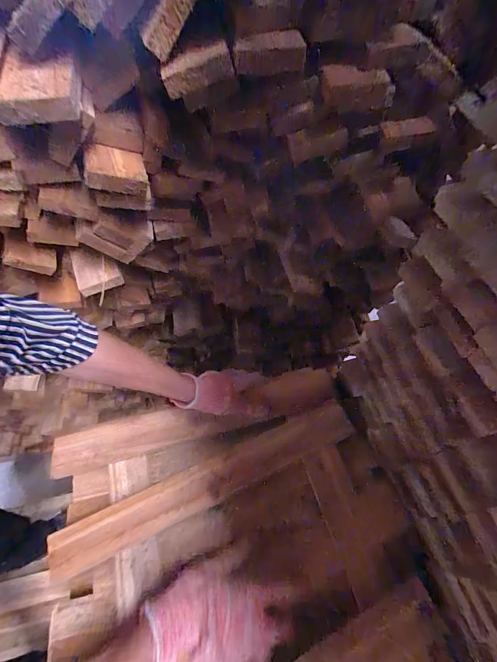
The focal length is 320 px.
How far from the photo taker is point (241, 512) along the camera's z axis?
0.492m

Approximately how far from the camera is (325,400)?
55.9 centimetres

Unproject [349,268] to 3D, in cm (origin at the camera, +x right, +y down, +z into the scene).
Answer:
(18.3, -11.5, 58.4)

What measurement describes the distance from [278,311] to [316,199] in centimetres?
26.7

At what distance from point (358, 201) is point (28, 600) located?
44.17 inches

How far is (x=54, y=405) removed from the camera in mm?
925

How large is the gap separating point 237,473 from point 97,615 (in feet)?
0.847

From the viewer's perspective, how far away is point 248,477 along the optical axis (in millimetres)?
498

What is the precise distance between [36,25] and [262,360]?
0.634 m

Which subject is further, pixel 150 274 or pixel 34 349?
pixel 150 274

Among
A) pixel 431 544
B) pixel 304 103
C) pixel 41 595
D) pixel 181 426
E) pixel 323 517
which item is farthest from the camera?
pixel 41 595

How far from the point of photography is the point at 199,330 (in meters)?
0.716

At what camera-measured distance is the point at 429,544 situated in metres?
0.421

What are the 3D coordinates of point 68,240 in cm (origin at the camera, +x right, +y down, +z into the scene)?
(-26.0, -13.1, 46.4)

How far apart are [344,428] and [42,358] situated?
44.6cm

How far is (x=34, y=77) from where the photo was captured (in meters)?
0.267

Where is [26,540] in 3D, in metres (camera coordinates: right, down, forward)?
(-0.519, 0.489, 0.749)

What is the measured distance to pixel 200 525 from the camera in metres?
0.486

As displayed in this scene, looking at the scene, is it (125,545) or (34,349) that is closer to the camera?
(34,349)

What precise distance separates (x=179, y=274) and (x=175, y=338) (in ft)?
0.563

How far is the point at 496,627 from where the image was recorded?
34.1cm

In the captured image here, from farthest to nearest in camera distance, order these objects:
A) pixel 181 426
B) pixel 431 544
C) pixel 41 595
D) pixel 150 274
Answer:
pixel 41 595
pixel 150 274
pixel 181 426
pixel 431 544

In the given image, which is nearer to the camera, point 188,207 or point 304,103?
point 304,103
